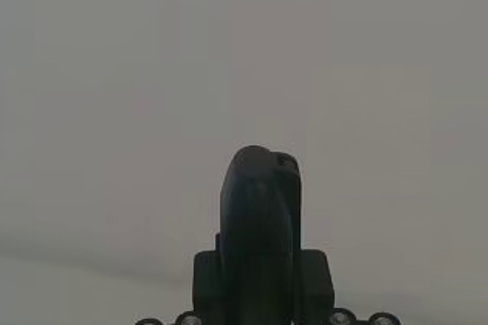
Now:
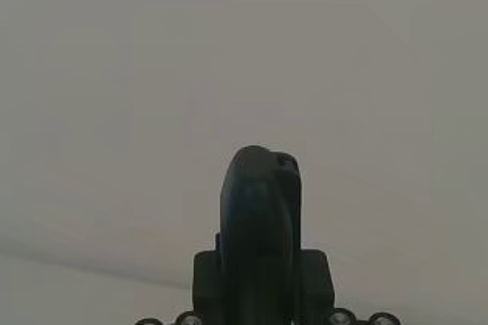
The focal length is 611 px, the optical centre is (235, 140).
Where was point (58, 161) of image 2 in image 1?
[38, 147]
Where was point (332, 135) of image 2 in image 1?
[325, 111]
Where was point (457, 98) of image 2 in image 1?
[457, 68]
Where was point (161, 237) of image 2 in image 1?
[147, 226]
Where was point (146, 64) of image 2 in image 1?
[128, 41]
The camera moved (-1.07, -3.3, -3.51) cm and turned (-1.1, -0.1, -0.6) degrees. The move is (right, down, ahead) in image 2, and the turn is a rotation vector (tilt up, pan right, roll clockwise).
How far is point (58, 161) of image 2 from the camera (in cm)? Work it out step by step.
In image 1: (38, 147)
Lens distortion: small
Without the rotation = (38, 147) rotated by (1.1, 0.1, 0.6) degrees = (39, 133)
Disparity in y = 133 - 161 = -28 px
Pixels from centre = 133 - 140 = -7 px
Depth = (focal length * move down - pixels from centre * move ahead) / disparity = (611 * (-3.3) - (-7) * (-3.51)) / (-28) = (-2016.3 - 24.57) / (-28) = -2040.87 / (-28) = 72.9 cm
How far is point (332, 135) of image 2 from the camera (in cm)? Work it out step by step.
In image 1: (325, 111)
Lens distortion: small
Without the rotation = (325, 111) rotated by (1.1, 0.1, 0.6) degrees = (327, 100)
Disparity in y = 100 - 135 = -35 px
Pixels from centre = 100 - 140 = -40 px
Depth = (focal length * move down - pixels from centre * move ahead) / disparity = (611 * (-3.3) - (-40) * (-3.51)) / (-35) = (-2016.3 - 140.4) / (-35) = -2156.7 / (-35) = 61.6 cm
